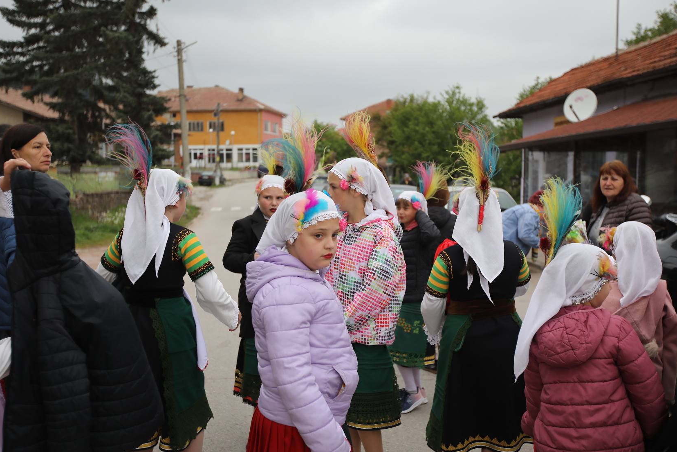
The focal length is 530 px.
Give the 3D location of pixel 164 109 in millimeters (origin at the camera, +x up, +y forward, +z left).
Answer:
(5583, 25842, 8334)

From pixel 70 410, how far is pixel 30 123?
1909 mm

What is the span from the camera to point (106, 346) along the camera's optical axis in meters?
2.18

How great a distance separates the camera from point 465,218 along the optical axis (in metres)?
3.10

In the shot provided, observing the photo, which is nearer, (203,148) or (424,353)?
(424,353)

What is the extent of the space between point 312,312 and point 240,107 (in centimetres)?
6918

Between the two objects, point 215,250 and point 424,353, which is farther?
point 215,250

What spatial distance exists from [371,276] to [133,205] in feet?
4.75

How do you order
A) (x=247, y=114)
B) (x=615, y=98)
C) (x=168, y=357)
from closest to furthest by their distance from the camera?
(x=168, y=357) → (x=615, y=98) → (x=247, y=114)

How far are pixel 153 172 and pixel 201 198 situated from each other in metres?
28.6

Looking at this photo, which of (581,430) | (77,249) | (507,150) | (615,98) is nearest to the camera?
(581,430)

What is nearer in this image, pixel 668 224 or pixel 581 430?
pixel 581 430

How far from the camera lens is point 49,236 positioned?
2.08 metres

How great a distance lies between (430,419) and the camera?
3324 mm

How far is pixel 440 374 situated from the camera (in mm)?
3193

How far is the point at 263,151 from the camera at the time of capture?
15.0 ft

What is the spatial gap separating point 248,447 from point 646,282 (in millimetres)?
2349

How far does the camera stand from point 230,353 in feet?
20.4

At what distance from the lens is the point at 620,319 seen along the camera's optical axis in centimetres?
235

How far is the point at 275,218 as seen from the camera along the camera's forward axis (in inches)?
97.1

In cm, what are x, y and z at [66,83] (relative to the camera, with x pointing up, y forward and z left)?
(667, 2540, 1281)

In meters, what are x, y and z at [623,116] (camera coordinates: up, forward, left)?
(2.91, 14.04, -7.57)

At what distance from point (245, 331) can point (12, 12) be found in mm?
30099
